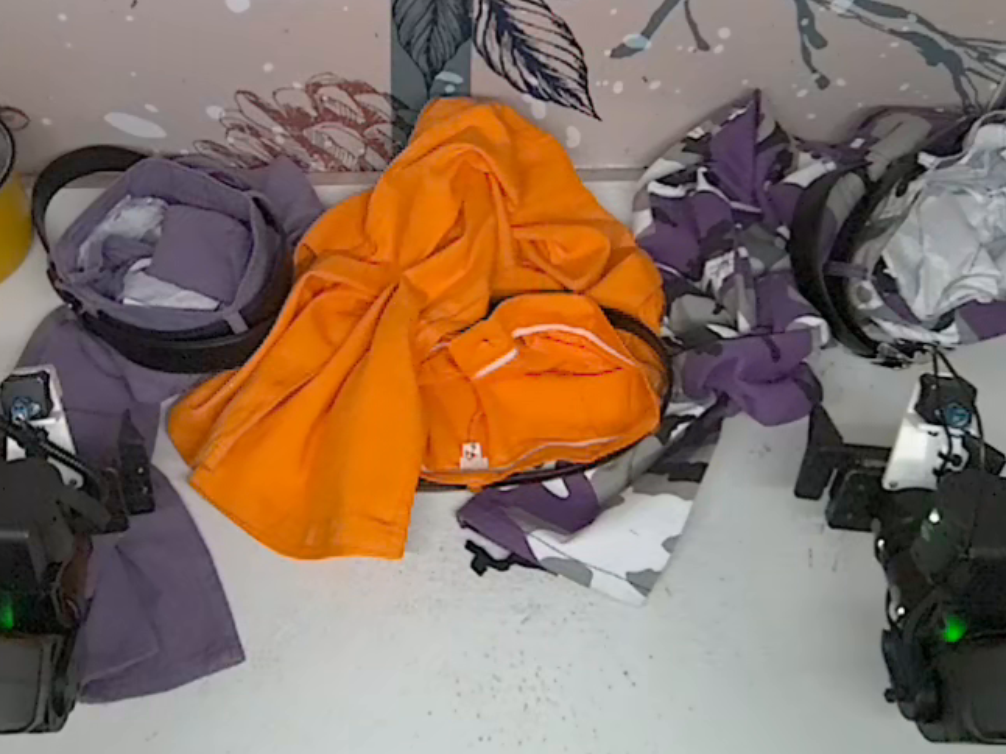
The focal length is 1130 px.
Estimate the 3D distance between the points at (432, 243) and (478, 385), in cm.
14.0
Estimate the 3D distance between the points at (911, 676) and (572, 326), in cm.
41.9
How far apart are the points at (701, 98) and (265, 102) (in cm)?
46.3
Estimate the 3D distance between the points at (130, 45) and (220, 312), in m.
0.315
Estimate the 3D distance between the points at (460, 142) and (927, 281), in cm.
47.1
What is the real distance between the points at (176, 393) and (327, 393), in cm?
14.5
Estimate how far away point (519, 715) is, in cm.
86.8
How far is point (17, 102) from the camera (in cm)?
120.1
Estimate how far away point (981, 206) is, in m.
1.170
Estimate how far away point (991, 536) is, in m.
0.699
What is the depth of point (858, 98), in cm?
120.3
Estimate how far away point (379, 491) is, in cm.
92.4
